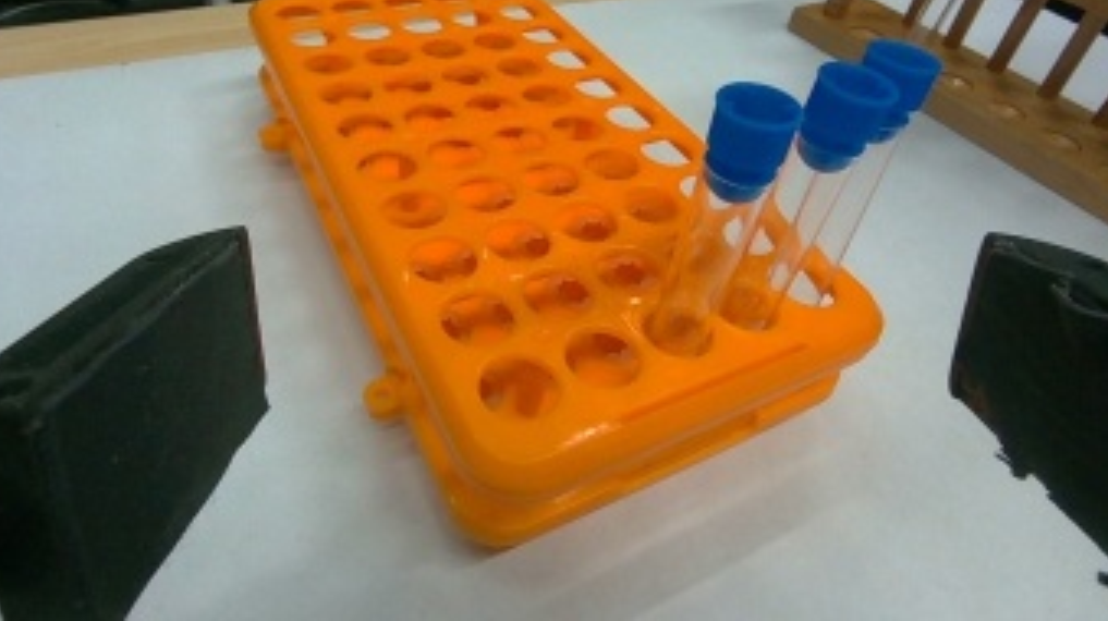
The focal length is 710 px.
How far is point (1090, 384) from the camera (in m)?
0.068
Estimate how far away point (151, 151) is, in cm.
29.1
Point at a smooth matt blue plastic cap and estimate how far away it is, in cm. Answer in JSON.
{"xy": [756, 116], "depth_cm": 13.7}
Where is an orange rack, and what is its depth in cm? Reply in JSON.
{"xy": [498, 165], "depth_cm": 22.5}
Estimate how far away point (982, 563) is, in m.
0.193
